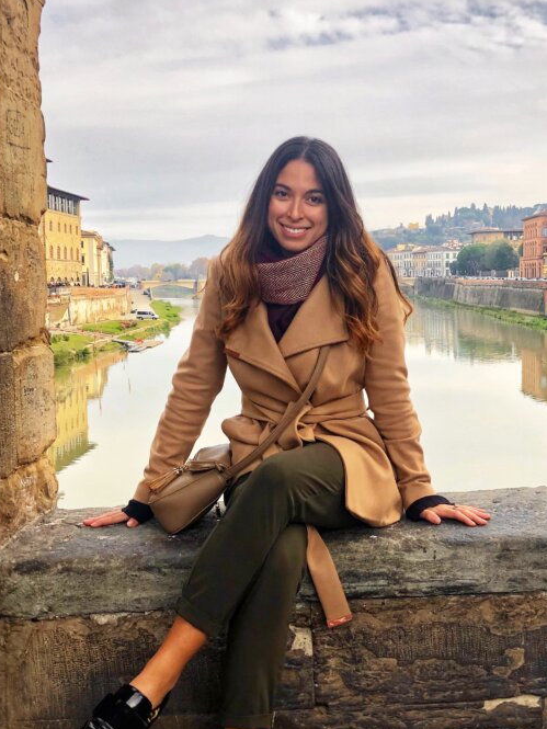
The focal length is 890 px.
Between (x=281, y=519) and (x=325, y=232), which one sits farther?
(x=325, y=232)

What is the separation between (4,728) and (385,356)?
118 centimetres

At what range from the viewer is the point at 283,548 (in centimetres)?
177

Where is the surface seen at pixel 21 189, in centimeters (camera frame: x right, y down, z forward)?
(-60, -42, 215)

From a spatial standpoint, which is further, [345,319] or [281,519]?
[345,319]

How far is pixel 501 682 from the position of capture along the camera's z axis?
1.89 metres

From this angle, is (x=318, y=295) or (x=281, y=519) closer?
(x=281, y=519)

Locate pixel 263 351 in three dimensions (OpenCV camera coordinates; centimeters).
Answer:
(-2, -3, 208)

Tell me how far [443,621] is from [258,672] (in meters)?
0.44

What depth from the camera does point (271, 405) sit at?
210cm

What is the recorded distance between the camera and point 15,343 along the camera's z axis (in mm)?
2121

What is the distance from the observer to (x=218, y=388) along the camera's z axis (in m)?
2.21

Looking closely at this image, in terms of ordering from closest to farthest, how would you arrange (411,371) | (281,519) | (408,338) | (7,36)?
1. (281,519)
2. (7,36)
3. (411,371)
4. (408,338)

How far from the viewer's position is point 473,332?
140ft

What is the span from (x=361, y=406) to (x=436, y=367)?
2613cm

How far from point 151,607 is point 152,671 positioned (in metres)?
0.20

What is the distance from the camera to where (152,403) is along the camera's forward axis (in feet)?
67.5

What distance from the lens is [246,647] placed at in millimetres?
1708

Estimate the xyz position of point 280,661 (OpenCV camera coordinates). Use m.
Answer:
(0.01, 0.58, 1.73)

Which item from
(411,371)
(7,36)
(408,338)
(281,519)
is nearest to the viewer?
(281,519)

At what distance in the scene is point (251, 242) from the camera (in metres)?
2.16

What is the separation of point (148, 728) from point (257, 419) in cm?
72

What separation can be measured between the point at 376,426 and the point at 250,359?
0.35 meters
